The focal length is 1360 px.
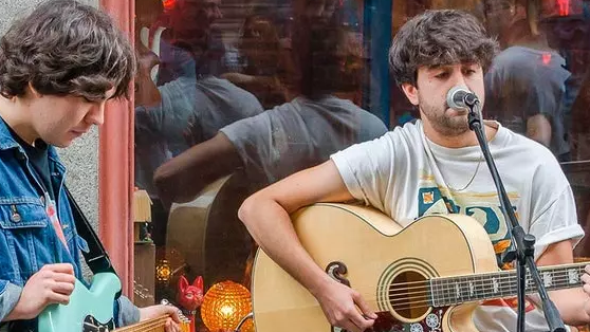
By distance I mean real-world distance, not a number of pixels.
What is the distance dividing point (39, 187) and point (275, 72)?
195 cm

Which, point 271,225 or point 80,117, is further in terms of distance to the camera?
point 271,225

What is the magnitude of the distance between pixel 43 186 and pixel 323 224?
1175 millimetres

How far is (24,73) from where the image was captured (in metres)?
3.04

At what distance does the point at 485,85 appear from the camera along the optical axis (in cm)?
514

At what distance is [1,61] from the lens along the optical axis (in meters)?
3.10

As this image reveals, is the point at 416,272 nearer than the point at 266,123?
Yes

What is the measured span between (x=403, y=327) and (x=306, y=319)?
33 centimetres

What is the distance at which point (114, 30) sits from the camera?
10.3 ft

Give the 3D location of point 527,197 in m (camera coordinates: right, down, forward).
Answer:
(0.68, 0.09, 4.06)

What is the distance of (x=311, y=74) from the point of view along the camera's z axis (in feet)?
16.5

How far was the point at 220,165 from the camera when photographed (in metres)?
4.96

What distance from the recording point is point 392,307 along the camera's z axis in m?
3.98

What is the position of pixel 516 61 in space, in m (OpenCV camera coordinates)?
(0.83, -0.39, 5.18)

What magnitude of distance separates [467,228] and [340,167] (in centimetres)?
50

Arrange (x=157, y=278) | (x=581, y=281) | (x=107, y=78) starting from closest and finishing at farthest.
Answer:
(x=107, y=78) → (x=581, y=281) → (x=157, y=278)

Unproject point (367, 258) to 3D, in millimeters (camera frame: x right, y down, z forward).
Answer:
(214, 275, 4052)

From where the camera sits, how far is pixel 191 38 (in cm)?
493

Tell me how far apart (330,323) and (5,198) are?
53.0 inches

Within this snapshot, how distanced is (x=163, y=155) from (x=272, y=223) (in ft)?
2.78

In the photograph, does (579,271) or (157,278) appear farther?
(157,278)

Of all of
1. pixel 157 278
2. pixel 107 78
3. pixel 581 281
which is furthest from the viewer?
pixel 157 278

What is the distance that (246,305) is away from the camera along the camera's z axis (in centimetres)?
498
